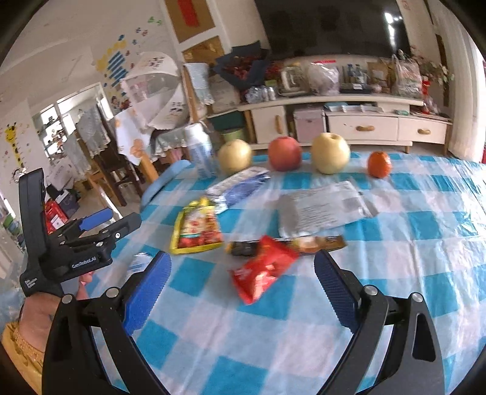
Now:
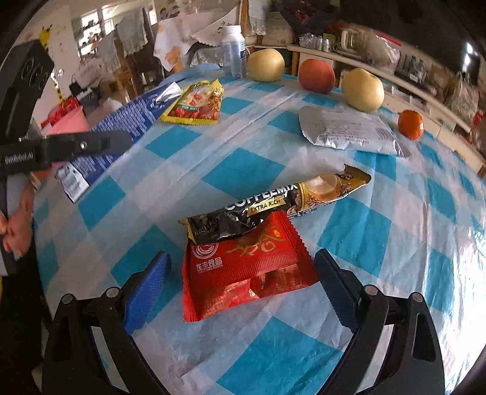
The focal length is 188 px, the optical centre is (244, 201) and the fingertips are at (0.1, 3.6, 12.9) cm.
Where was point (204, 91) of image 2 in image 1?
[199, 216]
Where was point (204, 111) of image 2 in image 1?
[208, 236]
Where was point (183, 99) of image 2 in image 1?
[183, 229]
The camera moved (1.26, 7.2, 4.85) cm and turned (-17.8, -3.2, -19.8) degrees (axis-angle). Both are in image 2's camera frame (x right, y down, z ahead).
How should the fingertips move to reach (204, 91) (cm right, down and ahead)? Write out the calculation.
Match in image 1: (199, 216)
Lens distortion: too large to triangulate
Depth by eye ≈ 23.0 cm
Right of the camera ≈ -5.7 cm
Down from the camera ≈ -15.6 cm
Offset = (right, down, depth) - fingertips = (-5.7, -15.6, 23.0) - (0.1, 3.6, 12.9) = (-5.8, -19.2, 10.1) cm
Is that point where the fingertips would close? no
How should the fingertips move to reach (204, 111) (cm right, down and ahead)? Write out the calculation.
Match in image 1: (208, 236)
Lens distortion: too large to triangulate
Depth by eye ≈ 22.9 cm
Right of the camera ≈ -5.4 cm
Down from the camera ≈ -12.2 cm
Offset = (right, down, depth) - fingertips = (-5.4, -12.2, 22.9) - (0.1, 3.6, 12.9) = (-5.5, -15.8, 10.0) cm
Is that point where the fingertips would close? no
